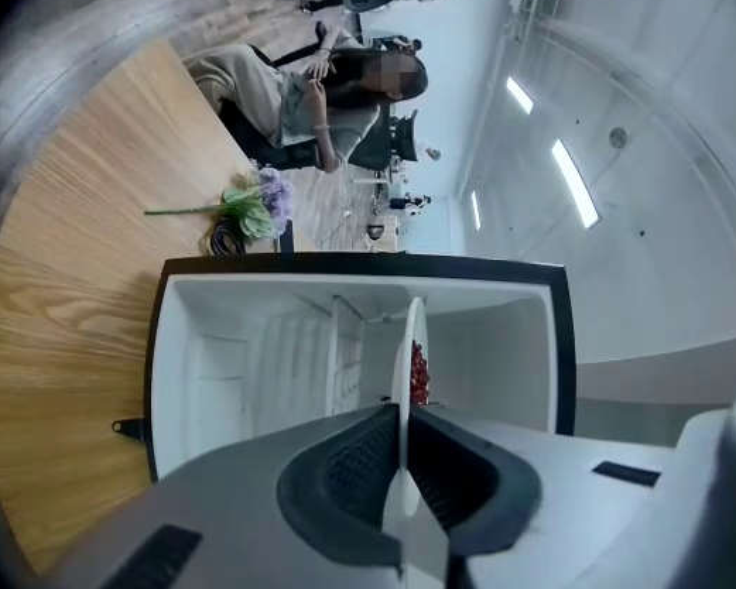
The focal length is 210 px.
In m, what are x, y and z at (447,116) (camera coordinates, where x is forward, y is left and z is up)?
(3.658, -1.582, 3.898)

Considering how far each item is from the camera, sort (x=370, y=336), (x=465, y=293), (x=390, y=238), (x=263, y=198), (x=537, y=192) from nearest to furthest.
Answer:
(x=465, y=293) → (x=370, y=336) → (x=263, y=198) → (x=537, y=192) → (x=390, y=238)

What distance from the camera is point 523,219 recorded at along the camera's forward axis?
11.983 ft

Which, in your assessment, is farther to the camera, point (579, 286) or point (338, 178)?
point (338, 178)

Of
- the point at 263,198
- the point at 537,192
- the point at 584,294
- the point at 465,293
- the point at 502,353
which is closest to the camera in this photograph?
the point at 465,293

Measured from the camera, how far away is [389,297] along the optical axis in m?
0.206

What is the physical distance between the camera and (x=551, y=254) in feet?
9.229

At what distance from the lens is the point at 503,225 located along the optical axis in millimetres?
4534

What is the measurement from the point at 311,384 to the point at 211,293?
0.217 meters

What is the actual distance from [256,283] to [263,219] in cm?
25.4

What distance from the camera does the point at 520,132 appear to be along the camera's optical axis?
3.212 m

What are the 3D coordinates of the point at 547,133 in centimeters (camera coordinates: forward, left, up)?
(244.6, -302.4, 292.3)

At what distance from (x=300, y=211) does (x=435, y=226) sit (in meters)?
3.877

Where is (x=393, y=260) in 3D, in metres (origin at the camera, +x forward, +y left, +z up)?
(0.175, -0.021, 0.028)

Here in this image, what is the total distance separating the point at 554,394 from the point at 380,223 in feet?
16.918

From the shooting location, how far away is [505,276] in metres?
0.156

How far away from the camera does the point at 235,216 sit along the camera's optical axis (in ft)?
1.172

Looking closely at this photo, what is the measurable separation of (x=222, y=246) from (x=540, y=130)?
501.6 centimetres

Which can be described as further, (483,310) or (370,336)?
(370,336)

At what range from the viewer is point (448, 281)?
16.4cm

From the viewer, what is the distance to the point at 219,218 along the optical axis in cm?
33.9

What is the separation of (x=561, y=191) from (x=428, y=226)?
10.283 ft

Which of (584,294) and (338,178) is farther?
(338,178)
